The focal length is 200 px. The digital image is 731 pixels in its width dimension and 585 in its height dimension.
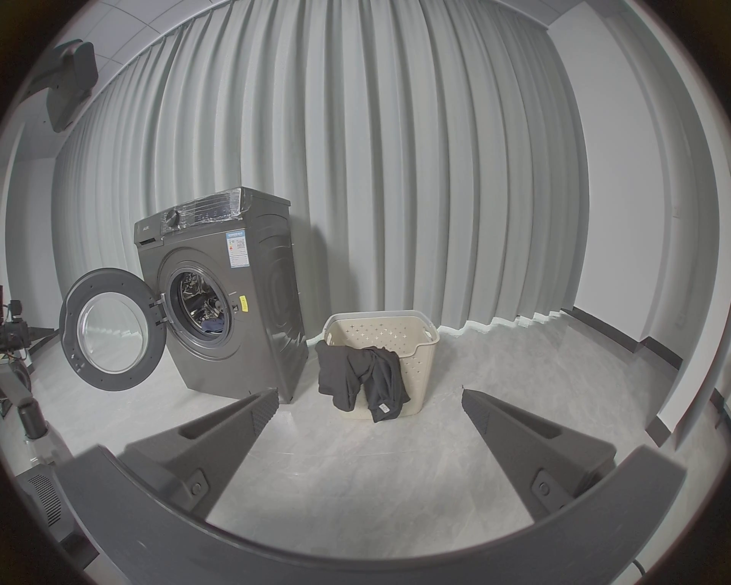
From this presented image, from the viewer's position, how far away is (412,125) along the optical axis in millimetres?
874

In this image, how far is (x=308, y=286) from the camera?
1.14 metres

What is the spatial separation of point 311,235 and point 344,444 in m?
1.02

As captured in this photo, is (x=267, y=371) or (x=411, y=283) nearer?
(x=267, y=371)

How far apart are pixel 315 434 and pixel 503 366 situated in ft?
3.16

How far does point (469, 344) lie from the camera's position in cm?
111.4

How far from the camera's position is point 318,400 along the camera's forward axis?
0.78 m

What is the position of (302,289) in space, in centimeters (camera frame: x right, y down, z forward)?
(-36.9, -1.5, 111.6)

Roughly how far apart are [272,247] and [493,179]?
1241mm

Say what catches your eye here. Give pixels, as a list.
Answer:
- white wall (624, 191)

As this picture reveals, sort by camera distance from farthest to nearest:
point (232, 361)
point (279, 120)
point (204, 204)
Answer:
point (279, 120), point (232, 361), point (204, 204)

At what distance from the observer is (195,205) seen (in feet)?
1.56

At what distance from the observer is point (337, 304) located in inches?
45.75

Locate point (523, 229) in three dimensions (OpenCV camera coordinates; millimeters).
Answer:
(1024, -405, 1041)

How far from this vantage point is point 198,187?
876mm

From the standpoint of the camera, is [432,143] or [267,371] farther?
[432,143]

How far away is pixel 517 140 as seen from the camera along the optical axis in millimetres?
852

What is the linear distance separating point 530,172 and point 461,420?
1.46m
